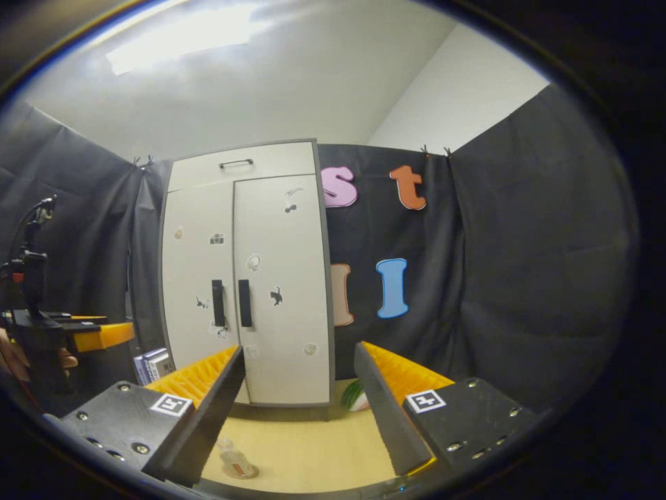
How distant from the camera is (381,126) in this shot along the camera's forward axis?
2.138 metres

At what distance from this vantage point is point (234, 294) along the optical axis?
1.743 feet

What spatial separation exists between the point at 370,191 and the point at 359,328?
732 millimetres

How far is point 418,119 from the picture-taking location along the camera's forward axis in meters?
1.476

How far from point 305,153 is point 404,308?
867 millimetres

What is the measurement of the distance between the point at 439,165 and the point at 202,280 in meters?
1.338

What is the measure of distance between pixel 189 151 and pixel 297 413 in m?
2.997

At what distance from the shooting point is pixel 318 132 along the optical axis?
227.7 cm

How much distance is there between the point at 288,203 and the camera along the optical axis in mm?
596

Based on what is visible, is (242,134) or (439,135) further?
(242,134)

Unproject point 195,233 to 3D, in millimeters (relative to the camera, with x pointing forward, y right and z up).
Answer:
(546, -388, 56)

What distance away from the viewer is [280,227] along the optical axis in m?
0.580

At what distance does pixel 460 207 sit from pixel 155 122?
2765mm

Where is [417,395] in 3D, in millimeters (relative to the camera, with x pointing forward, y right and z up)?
(71, 40, -69)

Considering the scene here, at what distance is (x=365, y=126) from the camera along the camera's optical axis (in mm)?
2247

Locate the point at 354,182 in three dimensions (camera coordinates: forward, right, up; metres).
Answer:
(1.039, 0.111, 0.373)

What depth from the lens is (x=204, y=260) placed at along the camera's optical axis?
0.535 meters

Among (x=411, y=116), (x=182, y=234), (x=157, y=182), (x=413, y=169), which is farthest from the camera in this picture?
(x=411, y=116)

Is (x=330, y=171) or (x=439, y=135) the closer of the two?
(x=330, y=171)

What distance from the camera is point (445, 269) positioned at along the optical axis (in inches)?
40.14

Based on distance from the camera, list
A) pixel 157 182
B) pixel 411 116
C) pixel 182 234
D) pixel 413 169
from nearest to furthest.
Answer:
pixel 182 234, pixel 157 182, pixel 413 169, pixel 411 116

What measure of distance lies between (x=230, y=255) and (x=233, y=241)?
46 mm
